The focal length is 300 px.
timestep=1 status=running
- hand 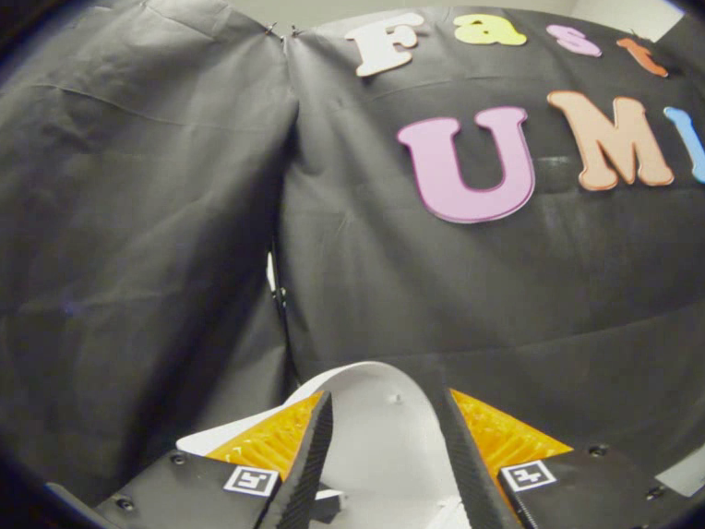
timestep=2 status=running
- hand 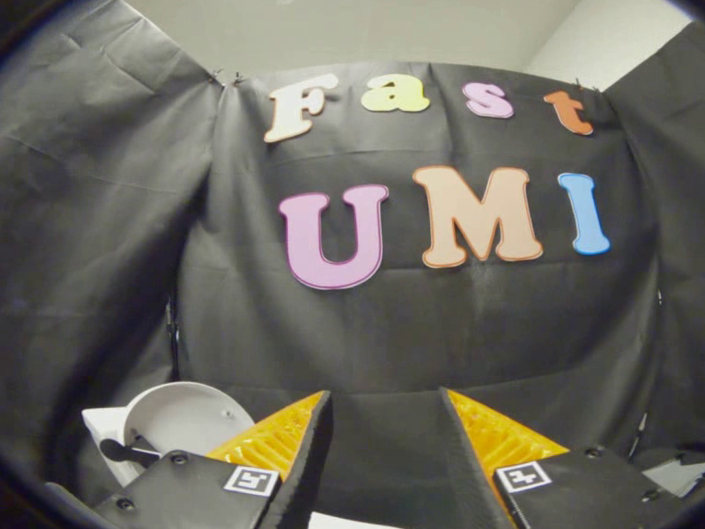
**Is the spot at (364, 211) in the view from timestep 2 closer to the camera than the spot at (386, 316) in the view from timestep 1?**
no

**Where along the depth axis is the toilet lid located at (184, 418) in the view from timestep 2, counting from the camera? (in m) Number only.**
0.405

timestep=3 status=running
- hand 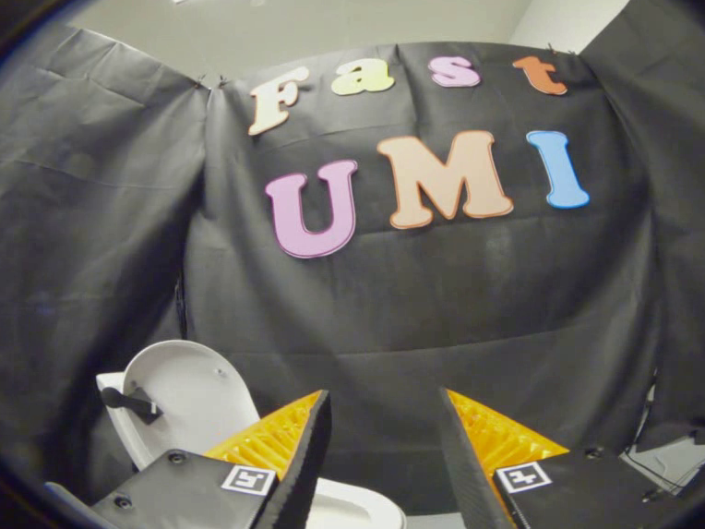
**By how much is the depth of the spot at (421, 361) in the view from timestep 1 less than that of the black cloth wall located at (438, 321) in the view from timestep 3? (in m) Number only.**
0.128

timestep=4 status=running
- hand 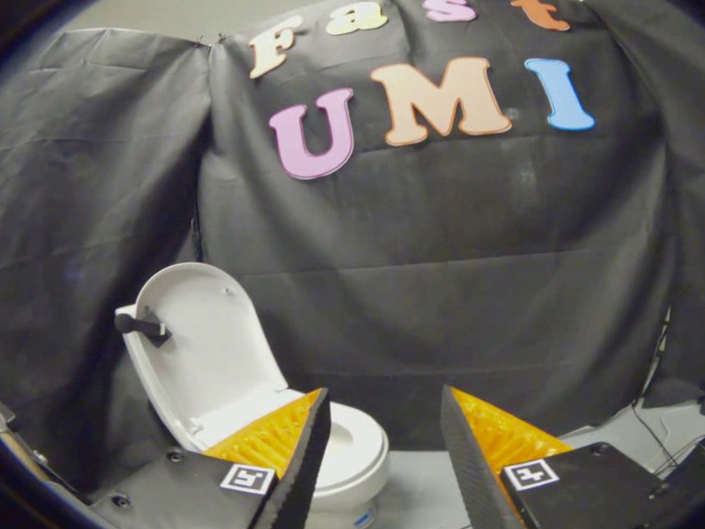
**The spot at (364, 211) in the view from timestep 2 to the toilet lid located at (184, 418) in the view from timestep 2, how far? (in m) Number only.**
0.657

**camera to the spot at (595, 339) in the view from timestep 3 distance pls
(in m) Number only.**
0.618

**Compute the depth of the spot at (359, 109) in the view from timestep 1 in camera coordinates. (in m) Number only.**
0.689

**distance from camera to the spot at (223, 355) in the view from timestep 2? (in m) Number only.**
0.720

